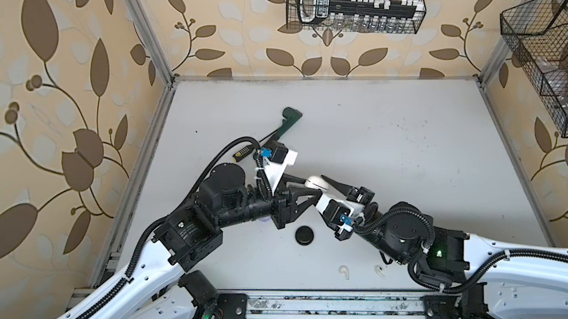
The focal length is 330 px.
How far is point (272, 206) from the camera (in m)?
0.592
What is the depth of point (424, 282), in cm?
53.0
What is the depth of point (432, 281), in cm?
52.6
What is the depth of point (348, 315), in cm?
75.8
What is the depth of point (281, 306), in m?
0.764
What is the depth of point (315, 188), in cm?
63.5
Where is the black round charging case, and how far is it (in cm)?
(307, 238), 85.2 cm
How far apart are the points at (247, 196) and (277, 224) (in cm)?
7.4
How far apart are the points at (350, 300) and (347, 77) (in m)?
0.755
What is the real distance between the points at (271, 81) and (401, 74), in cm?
48.7
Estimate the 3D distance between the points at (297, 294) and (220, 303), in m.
0.175
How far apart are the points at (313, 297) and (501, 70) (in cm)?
98.2
